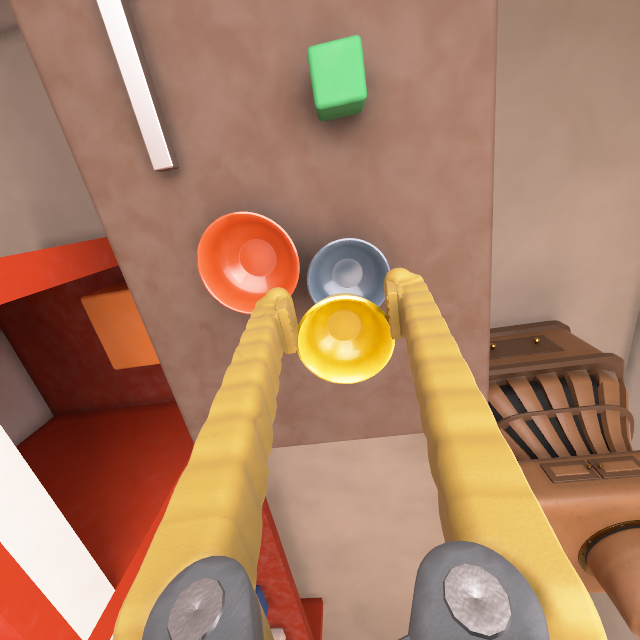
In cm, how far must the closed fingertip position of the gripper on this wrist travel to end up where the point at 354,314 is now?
3.5

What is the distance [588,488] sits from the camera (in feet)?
2.287

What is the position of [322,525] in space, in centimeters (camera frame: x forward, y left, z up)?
(178.9, -1.4, -117.8)

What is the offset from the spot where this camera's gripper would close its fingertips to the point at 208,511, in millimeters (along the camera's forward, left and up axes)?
(-159, 41, -56)

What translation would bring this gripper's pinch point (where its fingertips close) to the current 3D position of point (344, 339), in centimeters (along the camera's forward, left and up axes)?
(4.1, -0.7, -2.7)

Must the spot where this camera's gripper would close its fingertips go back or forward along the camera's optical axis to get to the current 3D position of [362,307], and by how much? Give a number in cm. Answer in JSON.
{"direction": "forward", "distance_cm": 2.2}

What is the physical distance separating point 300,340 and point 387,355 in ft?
0.225

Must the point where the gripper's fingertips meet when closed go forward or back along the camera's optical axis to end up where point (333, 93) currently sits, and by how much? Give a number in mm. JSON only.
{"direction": "forward", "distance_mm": 57}

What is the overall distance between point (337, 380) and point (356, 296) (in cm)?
7.3

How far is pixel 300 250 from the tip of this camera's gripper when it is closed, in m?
0.195

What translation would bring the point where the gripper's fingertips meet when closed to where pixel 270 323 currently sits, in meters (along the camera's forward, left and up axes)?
(-0.045, 0.044, -0.012)

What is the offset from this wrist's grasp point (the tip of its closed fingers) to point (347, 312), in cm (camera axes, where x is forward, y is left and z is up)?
(3.0, -0.9, -0.4)

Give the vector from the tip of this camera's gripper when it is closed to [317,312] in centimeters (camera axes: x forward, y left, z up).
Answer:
(2.3, 1.7, -0.4)

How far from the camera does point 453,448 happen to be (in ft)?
0.257

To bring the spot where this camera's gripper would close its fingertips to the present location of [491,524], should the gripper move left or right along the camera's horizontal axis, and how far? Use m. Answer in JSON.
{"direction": "right", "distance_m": 0.018}

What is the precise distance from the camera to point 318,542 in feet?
6.059

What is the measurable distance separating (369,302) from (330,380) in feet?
0.238

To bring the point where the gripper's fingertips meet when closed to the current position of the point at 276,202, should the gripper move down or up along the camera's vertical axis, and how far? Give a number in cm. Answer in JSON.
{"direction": "up", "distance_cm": 13.5}

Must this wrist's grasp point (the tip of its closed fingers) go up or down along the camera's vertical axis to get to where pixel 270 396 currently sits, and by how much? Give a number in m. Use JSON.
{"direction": "down", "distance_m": 0.044}

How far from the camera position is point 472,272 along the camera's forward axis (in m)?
0.406
